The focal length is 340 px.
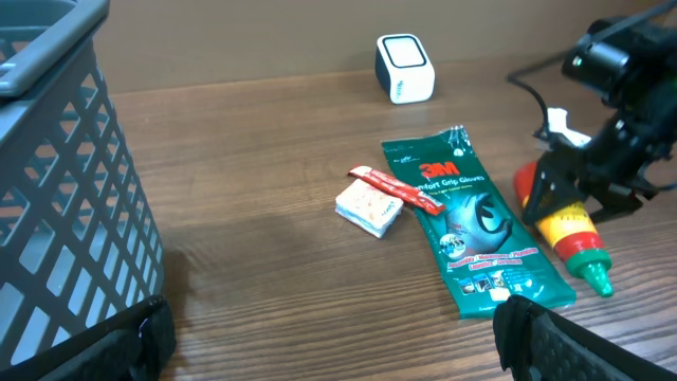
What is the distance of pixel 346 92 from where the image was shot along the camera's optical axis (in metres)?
0.684

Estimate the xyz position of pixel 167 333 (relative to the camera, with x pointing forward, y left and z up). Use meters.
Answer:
(0.093, 0.047, -0.039)

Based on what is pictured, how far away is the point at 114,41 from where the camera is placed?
610 mm

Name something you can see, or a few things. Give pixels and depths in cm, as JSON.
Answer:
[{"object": "plain tan panel", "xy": [244, 37], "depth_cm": 65.7}]

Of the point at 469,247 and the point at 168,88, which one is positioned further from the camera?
the point at 168,88

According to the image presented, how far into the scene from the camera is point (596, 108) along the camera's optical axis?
0.667 metres

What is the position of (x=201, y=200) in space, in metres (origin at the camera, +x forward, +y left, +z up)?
(0.474, 0.192, -0.012)

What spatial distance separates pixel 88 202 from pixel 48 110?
6.7cm

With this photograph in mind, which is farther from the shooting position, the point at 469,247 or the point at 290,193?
the point at 290,193

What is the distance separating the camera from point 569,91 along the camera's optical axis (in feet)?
2.334

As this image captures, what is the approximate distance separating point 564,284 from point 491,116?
0.357 m

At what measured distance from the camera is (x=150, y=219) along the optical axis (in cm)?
33.7

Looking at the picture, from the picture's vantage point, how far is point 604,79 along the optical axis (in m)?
0.341

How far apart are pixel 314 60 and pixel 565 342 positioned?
727mm

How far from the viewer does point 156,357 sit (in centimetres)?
8.8

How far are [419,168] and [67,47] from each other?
16.54 inches

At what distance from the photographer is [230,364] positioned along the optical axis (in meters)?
0.326
